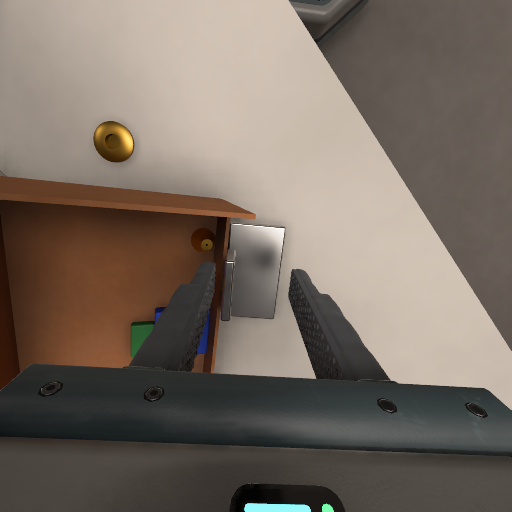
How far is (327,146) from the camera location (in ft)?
0.774

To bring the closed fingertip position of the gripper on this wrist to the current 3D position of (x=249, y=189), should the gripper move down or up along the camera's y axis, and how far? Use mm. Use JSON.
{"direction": "up", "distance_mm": 79}

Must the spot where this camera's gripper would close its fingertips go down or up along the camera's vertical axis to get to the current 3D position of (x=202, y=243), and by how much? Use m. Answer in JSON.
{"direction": "up", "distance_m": 0.029}

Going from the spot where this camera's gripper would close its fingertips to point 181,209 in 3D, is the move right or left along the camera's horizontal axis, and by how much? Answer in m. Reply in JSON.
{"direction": "left", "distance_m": 0.039}

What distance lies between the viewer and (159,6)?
0.665ft

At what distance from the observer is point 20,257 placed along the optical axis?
0.656ft

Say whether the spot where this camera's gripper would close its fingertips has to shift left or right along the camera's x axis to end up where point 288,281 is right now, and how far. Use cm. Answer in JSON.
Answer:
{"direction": "right", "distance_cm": 3.5}

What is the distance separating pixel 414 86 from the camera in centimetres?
93.0

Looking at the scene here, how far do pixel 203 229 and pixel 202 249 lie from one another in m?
0.018

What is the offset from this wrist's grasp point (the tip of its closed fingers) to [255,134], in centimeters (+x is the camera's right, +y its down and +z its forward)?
(0.2, -12.2, 2.3)

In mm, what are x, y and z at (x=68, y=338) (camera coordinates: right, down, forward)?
(-160, 70, 230)

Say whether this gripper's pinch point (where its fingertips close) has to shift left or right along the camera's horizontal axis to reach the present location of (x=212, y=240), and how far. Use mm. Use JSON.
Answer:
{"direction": "left", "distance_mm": 36}

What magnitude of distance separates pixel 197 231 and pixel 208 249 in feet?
0.064

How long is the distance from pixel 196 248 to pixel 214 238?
0.018m

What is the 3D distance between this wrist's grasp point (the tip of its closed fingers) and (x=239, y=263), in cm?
4.9

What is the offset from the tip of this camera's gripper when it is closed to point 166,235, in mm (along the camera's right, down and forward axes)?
(-75, -36, 26)

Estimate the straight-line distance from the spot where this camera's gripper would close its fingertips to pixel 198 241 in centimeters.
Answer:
6.2

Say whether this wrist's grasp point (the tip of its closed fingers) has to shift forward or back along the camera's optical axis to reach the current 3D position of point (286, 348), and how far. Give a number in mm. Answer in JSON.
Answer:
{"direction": "forward", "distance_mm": 84}

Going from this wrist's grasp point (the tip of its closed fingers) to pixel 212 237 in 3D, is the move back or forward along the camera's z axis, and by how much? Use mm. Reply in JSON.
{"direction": "forward", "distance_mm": 33}

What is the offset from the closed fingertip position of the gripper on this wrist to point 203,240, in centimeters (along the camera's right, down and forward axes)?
(-4.2, -3.2, 2.1)
